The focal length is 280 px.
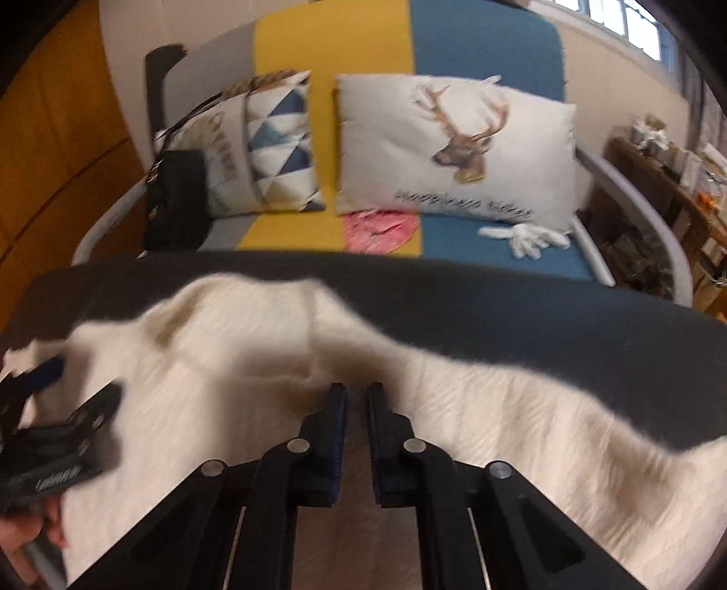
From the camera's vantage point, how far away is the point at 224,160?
0.50m

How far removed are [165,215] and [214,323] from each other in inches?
20.96

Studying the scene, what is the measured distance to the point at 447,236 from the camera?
48.9 centimetres

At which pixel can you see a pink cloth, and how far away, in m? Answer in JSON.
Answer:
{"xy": [376, 231], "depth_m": 0.510}

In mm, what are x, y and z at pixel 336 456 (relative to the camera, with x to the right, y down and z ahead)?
(-6, 40, 74)

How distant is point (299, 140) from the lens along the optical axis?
0.49 metres

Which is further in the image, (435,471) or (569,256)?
(569,256)

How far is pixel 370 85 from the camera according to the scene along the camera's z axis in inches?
15.70

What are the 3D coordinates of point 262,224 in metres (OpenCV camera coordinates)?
(-0.218, -0.212, 0.587)

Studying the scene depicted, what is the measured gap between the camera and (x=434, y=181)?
0.46 meters

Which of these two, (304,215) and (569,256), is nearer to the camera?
(569,256)

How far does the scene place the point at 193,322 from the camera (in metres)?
0.14

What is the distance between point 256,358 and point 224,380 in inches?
0.78

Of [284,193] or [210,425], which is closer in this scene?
[210,425]

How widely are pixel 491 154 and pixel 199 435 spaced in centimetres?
55.1

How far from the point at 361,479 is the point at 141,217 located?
36.47 inches

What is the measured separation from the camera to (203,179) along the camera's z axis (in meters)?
0.51

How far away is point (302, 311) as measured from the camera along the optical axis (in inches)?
5.63

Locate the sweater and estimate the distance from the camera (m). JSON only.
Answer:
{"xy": [226, 354], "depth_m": 0.132}
